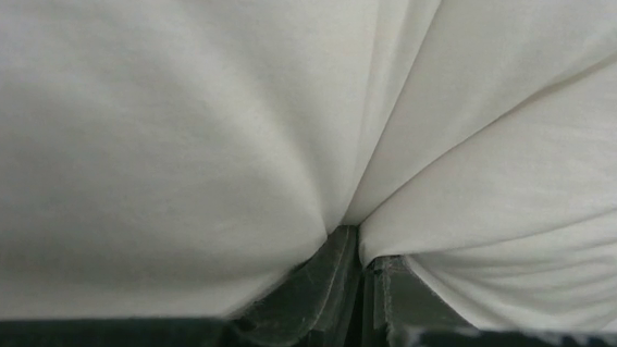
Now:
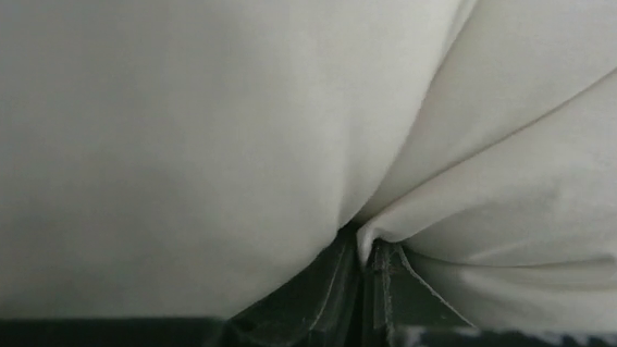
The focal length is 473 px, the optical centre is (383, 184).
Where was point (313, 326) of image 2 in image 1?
on the gripper
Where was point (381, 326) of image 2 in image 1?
on the gripper
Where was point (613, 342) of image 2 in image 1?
on the gripper
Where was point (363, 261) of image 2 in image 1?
on the gripper
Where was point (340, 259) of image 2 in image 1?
on the gripper
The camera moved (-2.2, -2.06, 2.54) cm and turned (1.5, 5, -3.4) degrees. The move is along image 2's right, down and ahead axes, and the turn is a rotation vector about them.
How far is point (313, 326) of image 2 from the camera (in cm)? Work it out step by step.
In image 1: it moves with the camera, so can't triangulate
Depth by eye ≈ 7.3 cm
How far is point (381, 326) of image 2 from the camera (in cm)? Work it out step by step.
In image 1: it moves with the camera, so can't triangulate
Depth by eye ≈ 7.3 cm
